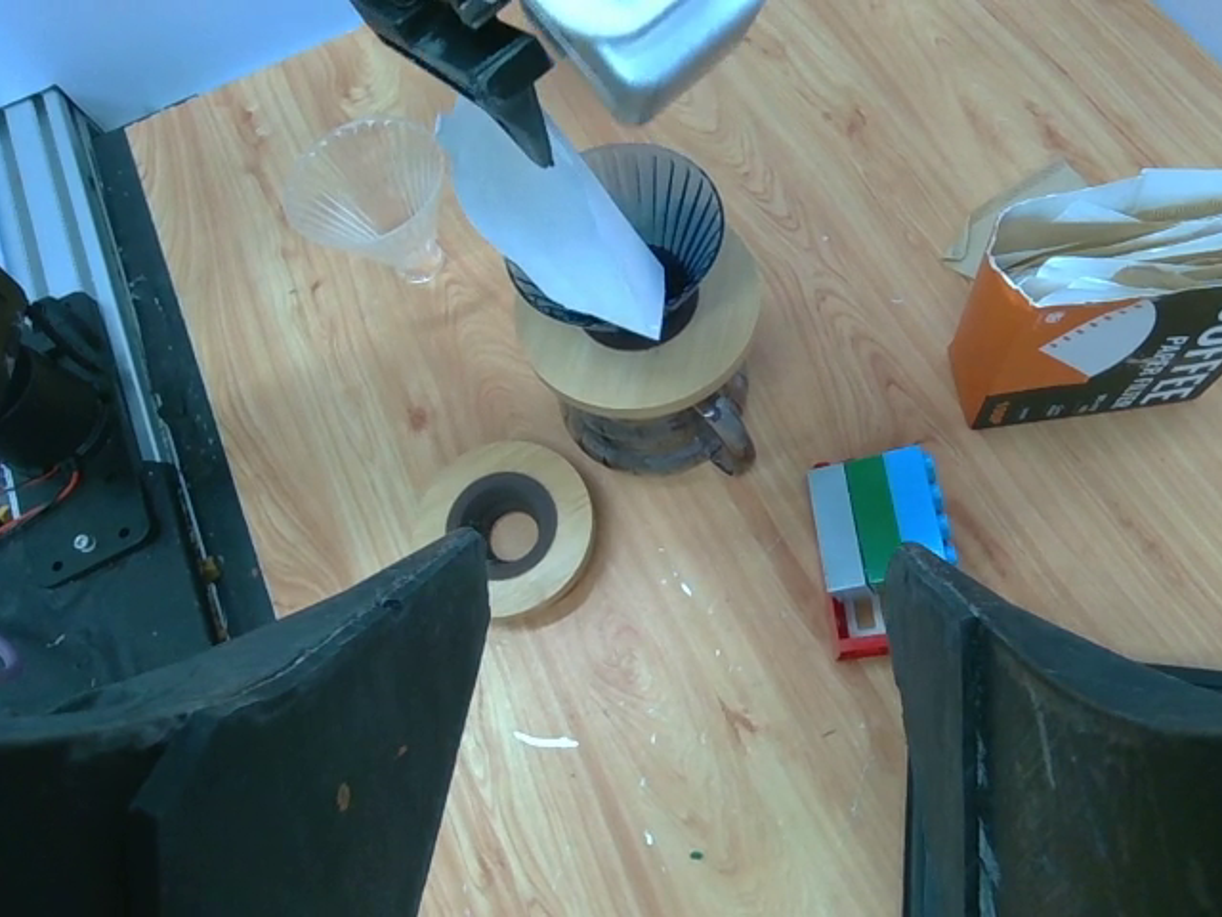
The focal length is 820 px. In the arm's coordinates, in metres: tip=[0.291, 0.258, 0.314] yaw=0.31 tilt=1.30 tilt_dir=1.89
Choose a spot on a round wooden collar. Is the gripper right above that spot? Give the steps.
Round wooden collar: pixel (615, 383)
Going straight down, the gripper lands at: (733, 726)
Gap right in the image ≈ -0.049 m
Gap up in the image ≈ 0.141 m
Image right, in the arm's axes = (cos(yaw), sin(yaw)) = (cos(0.31), sin(0.31)) = (0.952, 0.305)
Image up, in the arm's axes = (-sin(yaw), cos(yaw)) = (-0.305, 0.952)
Move = gap right × image right + gap up × image up = -0.049 × (0.952, 0.305) + 0.141 × (-0.305, 0.952) = (-0.090, 0.119) m
Goal = tip + move = (0.291, 0.258) + (-0.090, 0.119) = (0.201, 0.377) m
Length of the move = √((-0.090)² + 0.119²) = 0.149 m
Lined up (within 0.02 m)? 0.149 ≥ 0.02, so no
